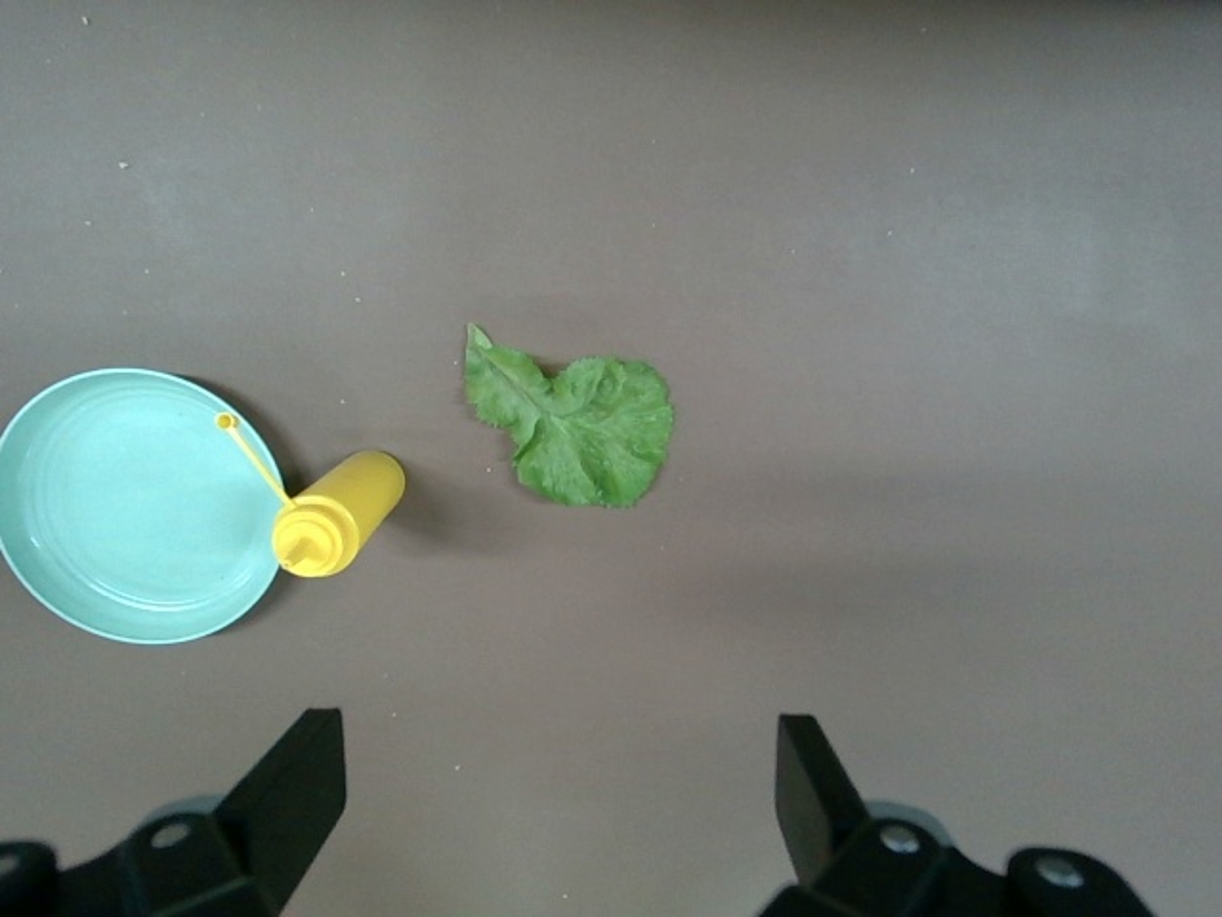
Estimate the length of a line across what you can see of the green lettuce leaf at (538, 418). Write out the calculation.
Physical span ≈ 14.9 cm
Opposite edges: (469, 402), (668, 448)
Span in the image = sqrt((668 - 469)^2 + (448 - 402)^2) = 204 px
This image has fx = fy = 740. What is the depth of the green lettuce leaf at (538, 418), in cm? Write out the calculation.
Depth = focal length * physical span / span in the image = 740 * 14.9 / 204 = 54.0 cm
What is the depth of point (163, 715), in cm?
56.8
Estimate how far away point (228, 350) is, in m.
0.518
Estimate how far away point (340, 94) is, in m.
0.491
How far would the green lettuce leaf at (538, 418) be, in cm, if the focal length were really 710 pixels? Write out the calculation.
Depth = focal length * physical span / span in the image = 710 * 14.9 / 204 = 51.9 cm
